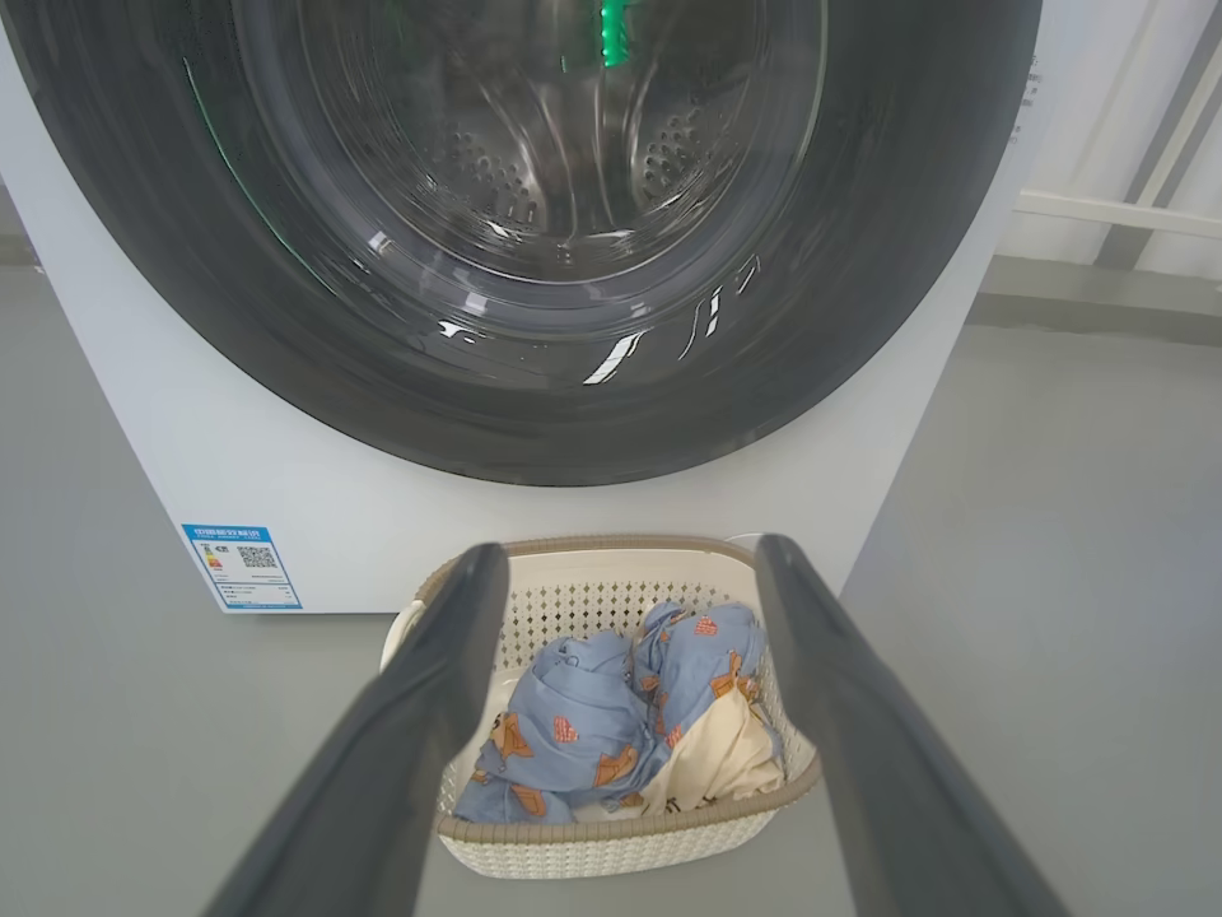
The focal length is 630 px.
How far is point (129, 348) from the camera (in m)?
0.38
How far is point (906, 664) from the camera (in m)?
0.59
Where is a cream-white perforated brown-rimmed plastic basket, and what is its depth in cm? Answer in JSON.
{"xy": [584, 581], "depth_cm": 52.6}
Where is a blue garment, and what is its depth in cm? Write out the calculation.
Location: (574, 753)
Endpoints: (478, 760), (643, 701)
Span in the image = √((643 − 478)² + (760 − 701)²) = 175 px
True span ≈ 13.0 cm
Distance = focal length × true span / span in the image = 630 × 13.0 / 175 = 46.8 cm
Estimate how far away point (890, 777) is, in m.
0.07
